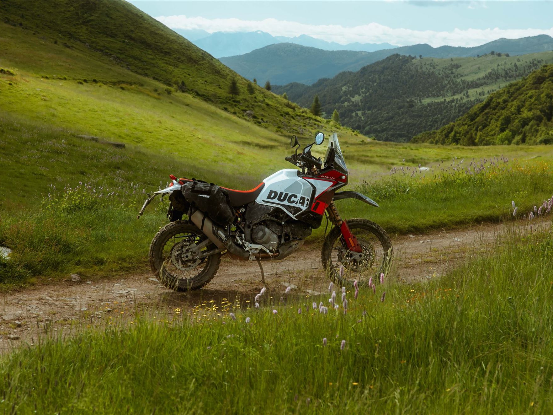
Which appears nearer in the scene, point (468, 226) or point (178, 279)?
point (178, 279)

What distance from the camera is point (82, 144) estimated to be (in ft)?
79.6

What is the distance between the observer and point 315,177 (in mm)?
7093

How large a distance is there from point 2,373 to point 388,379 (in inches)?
111

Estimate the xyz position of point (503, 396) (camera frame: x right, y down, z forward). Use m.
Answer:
(1.57, 1.31, 3.17)

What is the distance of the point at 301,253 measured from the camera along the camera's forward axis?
9648mm

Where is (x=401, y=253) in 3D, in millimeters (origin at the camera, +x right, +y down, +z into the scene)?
(2489, 919, 9130)

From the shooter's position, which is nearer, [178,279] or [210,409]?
[210,409]

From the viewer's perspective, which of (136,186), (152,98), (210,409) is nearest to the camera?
(210,409)

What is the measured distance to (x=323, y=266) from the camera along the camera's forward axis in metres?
7.54

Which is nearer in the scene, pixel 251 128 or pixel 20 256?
pixel 20 256

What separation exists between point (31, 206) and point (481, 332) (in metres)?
13.1

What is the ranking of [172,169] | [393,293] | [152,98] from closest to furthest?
[393,293]
[172,169]
[152,98]

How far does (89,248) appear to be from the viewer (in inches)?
321

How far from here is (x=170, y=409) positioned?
3.06 metres

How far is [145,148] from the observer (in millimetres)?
35417

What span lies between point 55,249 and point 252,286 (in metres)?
3.39

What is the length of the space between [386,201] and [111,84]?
64061mm

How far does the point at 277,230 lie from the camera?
6992mm

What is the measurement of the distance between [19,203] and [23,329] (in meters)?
10.1

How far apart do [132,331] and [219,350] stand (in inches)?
31.8

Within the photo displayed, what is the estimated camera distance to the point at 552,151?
4151 centimetres

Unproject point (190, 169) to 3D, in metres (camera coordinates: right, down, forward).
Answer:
(-5.18, -2.26, 27.55)
